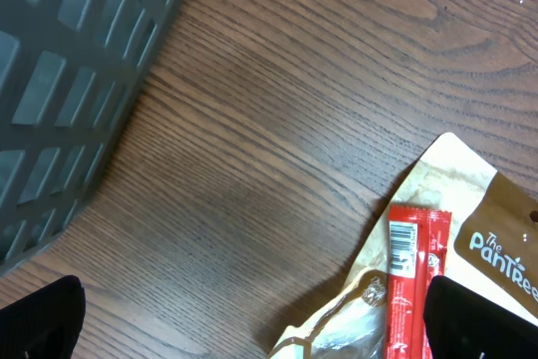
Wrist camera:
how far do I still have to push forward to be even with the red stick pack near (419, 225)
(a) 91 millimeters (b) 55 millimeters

(a) 91 millimeters

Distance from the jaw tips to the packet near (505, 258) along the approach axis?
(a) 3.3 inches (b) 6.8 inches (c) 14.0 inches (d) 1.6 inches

(a) 3.3 inches

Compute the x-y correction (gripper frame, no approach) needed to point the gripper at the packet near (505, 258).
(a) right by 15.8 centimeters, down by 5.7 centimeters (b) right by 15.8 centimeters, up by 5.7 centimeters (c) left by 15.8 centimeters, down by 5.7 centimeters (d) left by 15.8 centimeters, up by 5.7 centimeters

(a) right by 15.8 centimeters, down by 5.7 centimeters

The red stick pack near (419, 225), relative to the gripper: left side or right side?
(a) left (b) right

(b) right

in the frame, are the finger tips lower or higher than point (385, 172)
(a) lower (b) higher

(a) lower

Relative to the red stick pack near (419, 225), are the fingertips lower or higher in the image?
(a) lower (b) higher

(a) lower

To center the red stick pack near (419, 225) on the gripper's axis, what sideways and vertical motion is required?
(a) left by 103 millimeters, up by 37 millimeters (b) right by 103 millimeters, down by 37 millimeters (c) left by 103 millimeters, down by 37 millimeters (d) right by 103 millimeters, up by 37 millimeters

(b) right by 103 millimeters, down by 37 millimeters

